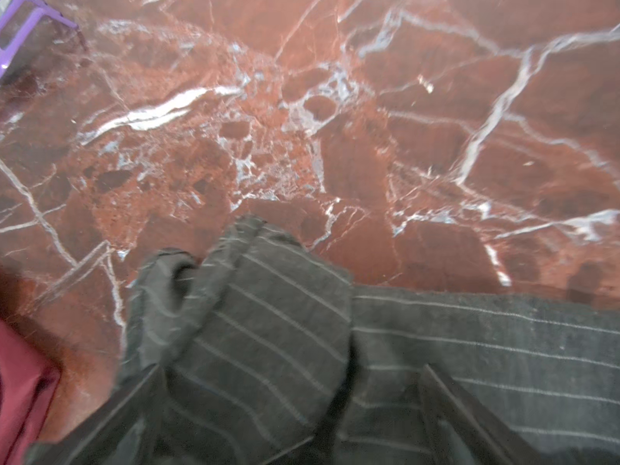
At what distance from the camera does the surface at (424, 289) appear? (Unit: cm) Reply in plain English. The depth is 12.5cm.
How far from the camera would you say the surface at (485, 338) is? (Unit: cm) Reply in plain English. 10.6cm, roughly.
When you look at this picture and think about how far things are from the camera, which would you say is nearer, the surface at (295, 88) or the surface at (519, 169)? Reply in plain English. That would be the surface at (519, 169).
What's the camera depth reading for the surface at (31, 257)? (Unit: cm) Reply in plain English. 16.0cm.
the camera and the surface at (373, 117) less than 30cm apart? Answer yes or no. yes
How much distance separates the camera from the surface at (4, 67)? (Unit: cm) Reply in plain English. It's 19.0cm away.
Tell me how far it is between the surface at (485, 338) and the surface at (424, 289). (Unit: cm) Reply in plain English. Straight line: 2.8cm.
